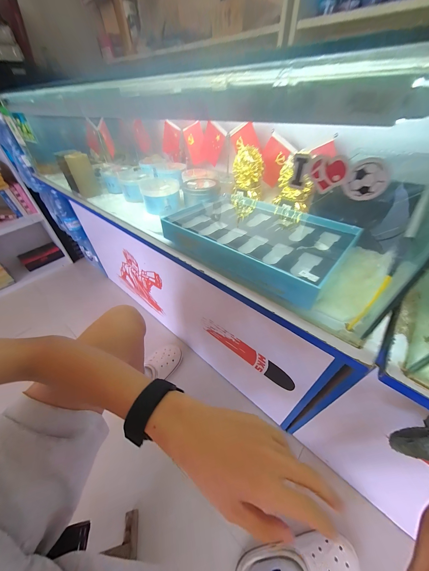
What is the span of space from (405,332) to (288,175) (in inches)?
14.90

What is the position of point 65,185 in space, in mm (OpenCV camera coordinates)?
(-499, -335, 672)

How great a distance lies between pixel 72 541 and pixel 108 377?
0.320 meters

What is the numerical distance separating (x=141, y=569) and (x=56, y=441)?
24.2 centimetres

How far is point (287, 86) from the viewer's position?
6.28 inches

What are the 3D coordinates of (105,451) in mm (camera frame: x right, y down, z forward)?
(-336, 511, 617)

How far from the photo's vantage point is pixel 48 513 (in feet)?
1.018

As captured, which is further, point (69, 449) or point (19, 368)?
point (69, 449)

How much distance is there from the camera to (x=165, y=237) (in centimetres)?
40.1

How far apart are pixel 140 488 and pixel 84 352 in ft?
1.915

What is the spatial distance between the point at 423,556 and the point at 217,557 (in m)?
0.654

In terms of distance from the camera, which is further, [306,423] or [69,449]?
[306,423]

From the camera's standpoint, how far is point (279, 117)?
16.8 centimetres

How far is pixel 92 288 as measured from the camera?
1.394 m

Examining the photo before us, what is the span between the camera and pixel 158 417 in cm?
21.0

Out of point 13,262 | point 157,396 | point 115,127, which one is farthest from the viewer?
point 13,262

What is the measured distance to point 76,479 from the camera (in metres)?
0.323

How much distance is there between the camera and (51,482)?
0.302m

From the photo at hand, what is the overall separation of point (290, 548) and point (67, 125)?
1.532 metres

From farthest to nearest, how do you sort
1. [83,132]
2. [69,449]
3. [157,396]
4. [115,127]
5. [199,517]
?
[83,132] > [115,127] > [199,517] > [69,449] > [157,396]

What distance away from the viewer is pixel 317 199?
36.6cm

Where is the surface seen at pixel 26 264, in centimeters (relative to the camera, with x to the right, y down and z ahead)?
(-122.8, -13.7, 131.5)

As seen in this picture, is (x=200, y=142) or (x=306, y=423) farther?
(x=200, y=142)
